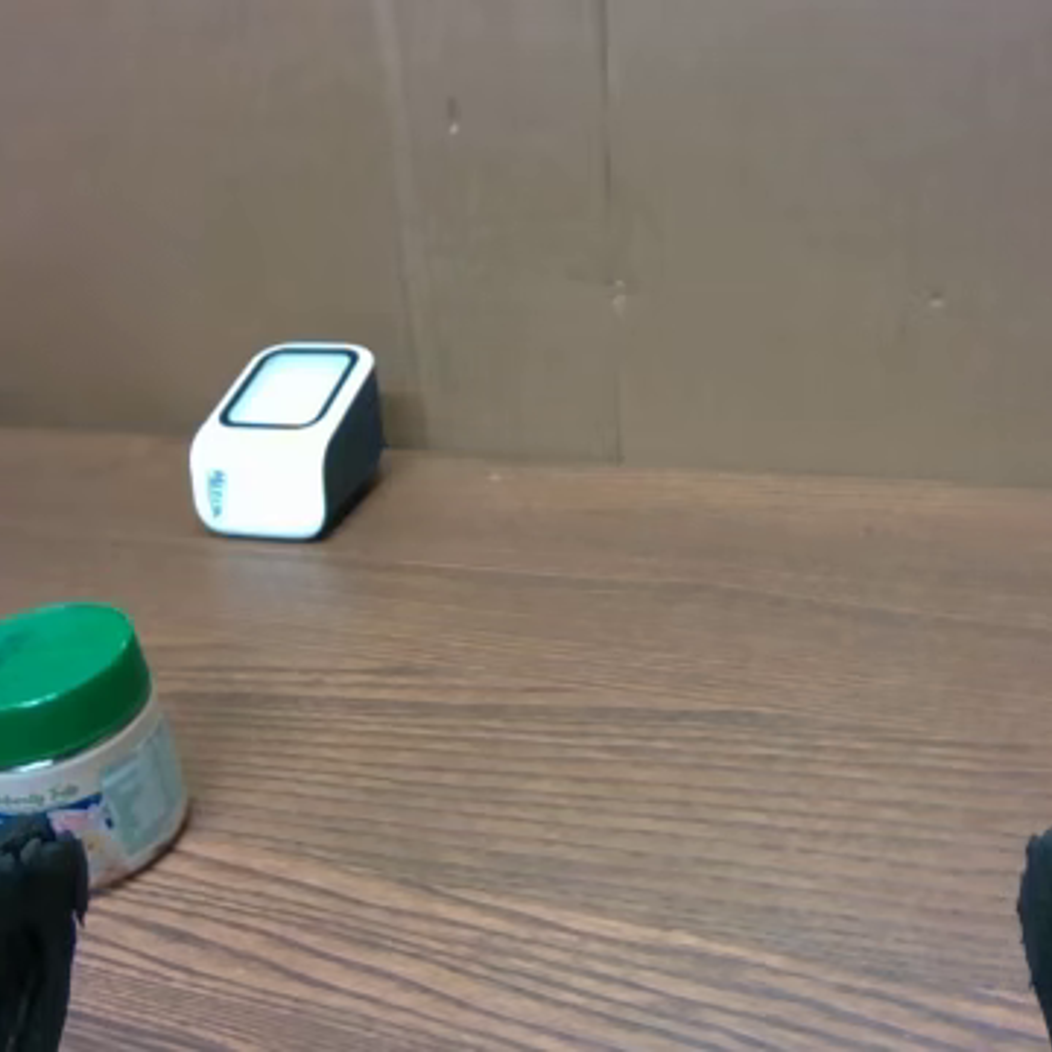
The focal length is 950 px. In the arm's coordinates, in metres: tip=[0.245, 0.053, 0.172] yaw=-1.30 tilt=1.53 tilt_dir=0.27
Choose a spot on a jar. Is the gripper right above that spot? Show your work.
Jar: at (42, 705)
Going straight down, the gripper lands: below the image
Offset right in the image ≈ -0.174 m
Offset up in the image ≈ 0.169 m
Image right, in the arm's axes = (cos(yaw), sin(yaw)) = (cos(-1.30), sin(-1.30)) = (0.267, -0.964)
Image up, in the arm's axes = (-sin(yaw), cos(yaw)) = (0.964, 0.267)
Move = offset right × image right + offset up × image up = -0.174 × (0.267, -0.964) + 0.169 × (0.964, 0.267) = (0.116, 0.213) m
Goal = tip + move = (0.245, 0.053) + (0.116, 0.213) = (0.361, 0.266) m
Distance to move = √(0.116² + 0.213²) = 0.243 m
Lined up (within 0.02 m)? 0.243 ≥ 0.02, so no
